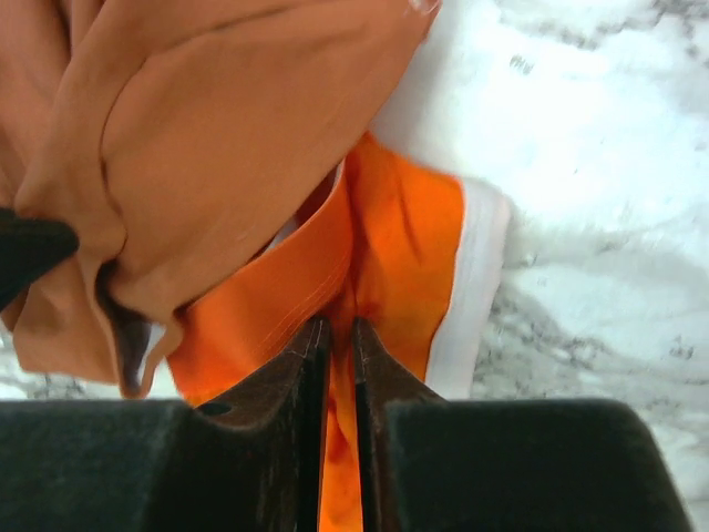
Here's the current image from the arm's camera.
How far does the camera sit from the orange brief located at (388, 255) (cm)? The orange brief located at (388, 255) has a depth from the camera of 14.6 cm.
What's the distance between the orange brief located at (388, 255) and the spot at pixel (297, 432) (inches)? The real-world distance between the orange brief located at (388, 255) and the spot at pixel (297, 432) is approximately 3.0 in.
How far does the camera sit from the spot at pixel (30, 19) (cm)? Measured from the camera, the spot at pixel (30, 19) is 16.4 cm away.
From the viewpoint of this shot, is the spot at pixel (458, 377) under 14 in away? Yes
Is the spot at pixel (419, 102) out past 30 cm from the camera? No
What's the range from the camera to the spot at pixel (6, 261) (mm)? The z-distance from the camera to the spot at pixel (6, 261) is 163 mm.
